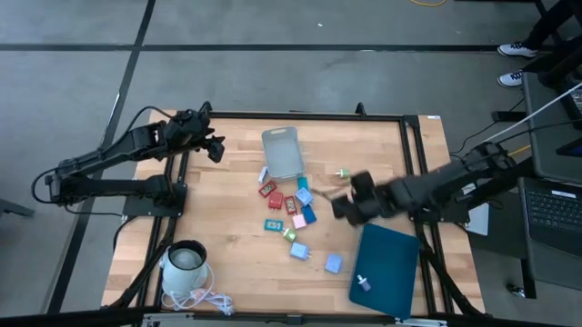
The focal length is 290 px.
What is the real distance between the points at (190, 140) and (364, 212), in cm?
48.3
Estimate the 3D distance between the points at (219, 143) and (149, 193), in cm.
29.5
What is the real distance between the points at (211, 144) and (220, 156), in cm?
4.1
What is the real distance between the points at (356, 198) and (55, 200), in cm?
77.7
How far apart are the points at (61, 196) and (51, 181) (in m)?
0.064
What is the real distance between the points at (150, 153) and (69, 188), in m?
0.218
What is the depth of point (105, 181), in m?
0.809
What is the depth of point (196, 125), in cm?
71.5
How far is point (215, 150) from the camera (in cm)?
79.8
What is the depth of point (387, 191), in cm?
67.9
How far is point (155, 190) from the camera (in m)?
0.890
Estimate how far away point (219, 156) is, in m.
0.807
